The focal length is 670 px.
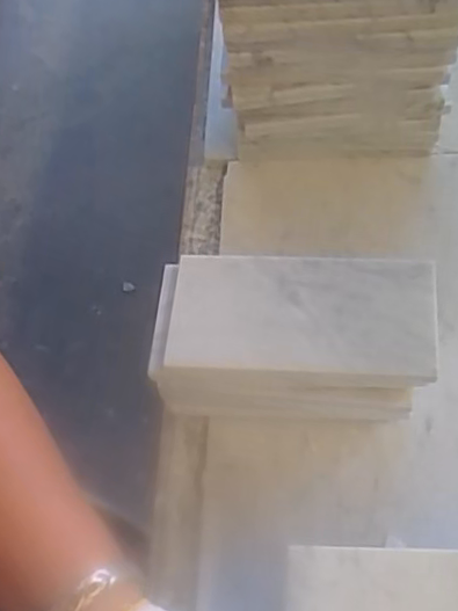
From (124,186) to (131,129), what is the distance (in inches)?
5.50

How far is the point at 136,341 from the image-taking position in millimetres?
1349

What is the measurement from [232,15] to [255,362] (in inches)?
8.25

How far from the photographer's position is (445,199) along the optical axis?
505 mm

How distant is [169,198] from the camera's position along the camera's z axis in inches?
57.73

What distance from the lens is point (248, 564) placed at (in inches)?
15.42

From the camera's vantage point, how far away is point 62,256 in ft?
4.68

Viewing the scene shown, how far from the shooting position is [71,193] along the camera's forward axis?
57.90 inches

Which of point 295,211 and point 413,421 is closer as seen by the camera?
point 413,421

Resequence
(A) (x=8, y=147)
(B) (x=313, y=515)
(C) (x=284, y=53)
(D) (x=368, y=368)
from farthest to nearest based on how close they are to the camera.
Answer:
(A) (x=8, y=147)
(C) (x=284, y=53)
(B) (x=313, y=515)
(D) (x=368, y=368)

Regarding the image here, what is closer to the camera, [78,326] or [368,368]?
[368,368]

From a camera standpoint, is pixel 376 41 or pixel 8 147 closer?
pixel 376 41

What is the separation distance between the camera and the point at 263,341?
0.38 metres

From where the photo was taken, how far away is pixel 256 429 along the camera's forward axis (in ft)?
1.38

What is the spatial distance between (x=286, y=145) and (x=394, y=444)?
238 millimetres

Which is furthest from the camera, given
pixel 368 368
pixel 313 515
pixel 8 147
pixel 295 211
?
pixel 8 147

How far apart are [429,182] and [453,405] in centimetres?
18.6

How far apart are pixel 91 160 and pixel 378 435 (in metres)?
1.22

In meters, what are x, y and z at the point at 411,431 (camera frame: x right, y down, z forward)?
(0.116, 0.081, 0.409)

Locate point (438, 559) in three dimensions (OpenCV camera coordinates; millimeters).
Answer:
(104, 126, 312)

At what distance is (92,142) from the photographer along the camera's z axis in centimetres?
151.5

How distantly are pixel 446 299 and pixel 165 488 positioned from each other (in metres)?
0.23

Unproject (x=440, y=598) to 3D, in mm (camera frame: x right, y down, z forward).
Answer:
(103, 143, 303)
